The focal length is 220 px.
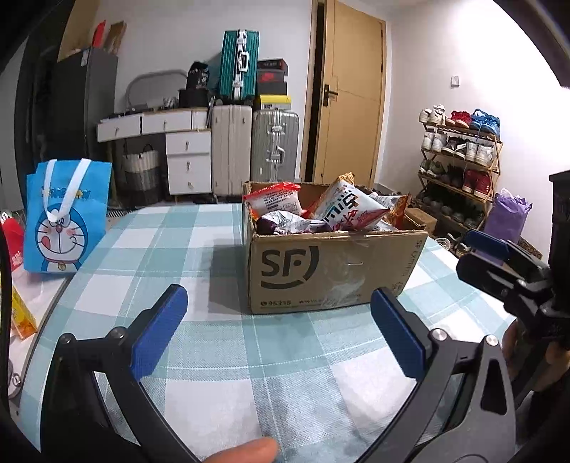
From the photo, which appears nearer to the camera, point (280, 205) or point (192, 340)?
point (192, 340)

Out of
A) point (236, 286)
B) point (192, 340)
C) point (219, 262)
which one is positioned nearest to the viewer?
point (192, 340)

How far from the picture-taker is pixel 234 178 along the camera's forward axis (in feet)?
5.407

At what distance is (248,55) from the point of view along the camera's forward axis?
50.30 inches

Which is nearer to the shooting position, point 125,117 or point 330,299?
point 330,299

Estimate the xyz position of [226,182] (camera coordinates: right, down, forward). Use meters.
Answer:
(-0.400, -0.316, 1.654)

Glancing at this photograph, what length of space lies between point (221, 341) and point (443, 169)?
1.842 metres

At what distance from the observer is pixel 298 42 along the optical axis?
5.248 feet

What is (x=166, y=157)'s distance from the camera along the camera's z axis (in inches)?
62.65

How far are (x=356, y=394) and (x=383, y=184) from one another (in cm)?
260.8

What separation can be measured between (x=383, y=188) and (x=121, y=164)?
107.26 inches

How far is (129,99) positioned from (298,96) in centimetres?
165.0

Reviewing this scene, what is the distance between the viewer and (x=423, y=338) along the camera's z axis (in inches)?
2.43

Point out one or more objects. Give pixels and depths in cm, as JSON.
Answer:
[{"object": "white wall", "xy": [420, 71], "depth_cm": 144.7}, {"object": "cardboard box", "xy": [334, 263], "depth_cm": 20.5}, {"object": "checked tablecloth", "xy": [221, 256], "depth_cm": 32.9}]

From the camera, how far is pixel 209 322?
0.700ft

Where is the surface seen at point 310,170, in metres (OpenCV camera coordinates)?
(0.328, -0.533, 2.173)

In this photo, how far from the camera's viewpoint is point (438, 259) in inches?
13.49

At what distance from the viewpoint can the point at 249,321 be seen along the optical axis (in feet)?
0.724
